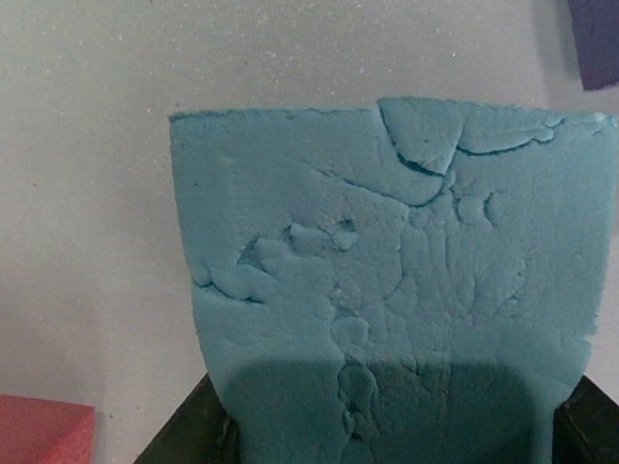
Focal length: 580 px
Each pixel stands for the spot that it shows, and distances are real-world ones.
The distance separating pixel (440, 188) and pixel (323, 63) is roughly 7.3 cm.
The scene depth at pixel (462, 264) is 7.2 cm.
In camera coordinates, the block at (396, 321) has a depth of 7.4 cm.
